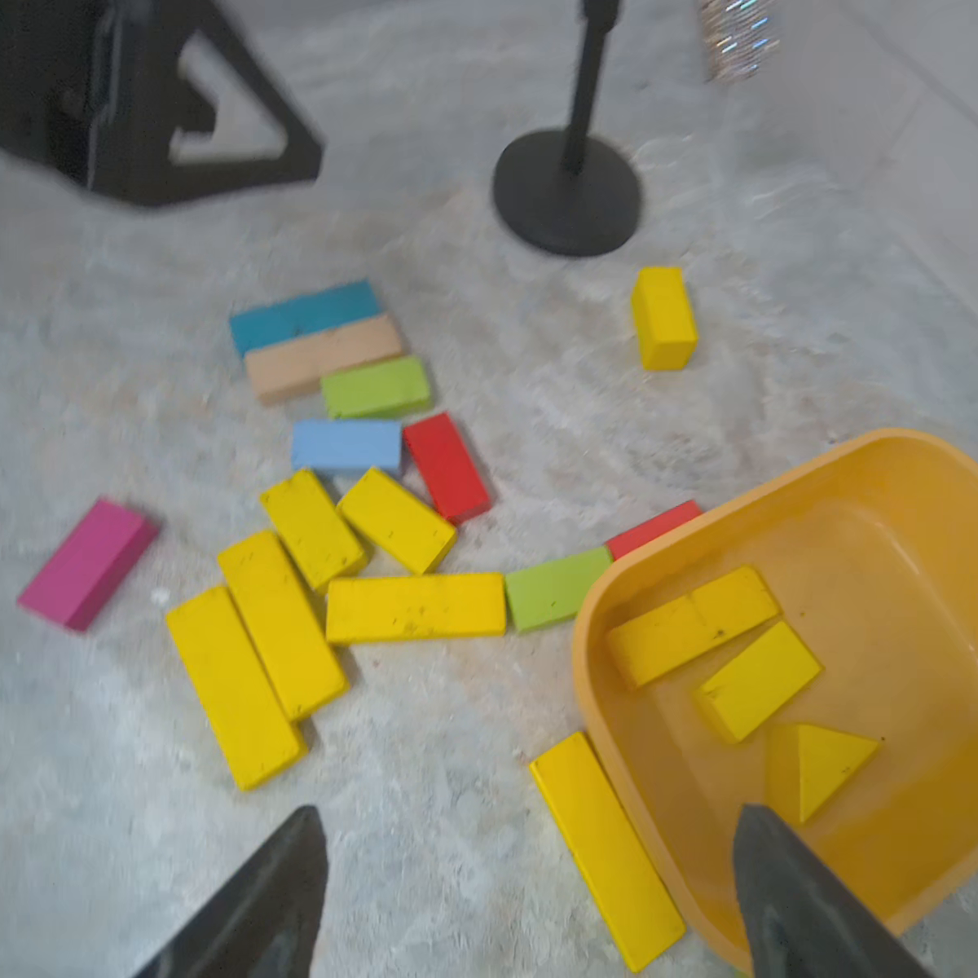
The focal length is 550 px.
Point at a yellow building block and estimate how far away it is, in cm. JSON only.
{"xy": [261, 738], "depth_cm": 25.7}
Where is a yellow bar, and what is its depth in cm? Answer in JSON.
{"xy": [304, 670], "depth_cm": 27.0}
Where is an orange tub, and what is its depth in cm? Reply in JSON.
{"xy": [956, 633], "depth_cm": 31.3}
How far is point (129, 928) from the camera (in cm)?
23.7
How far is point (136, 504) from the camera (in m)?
0.311
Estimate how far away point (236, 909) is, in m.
0.070
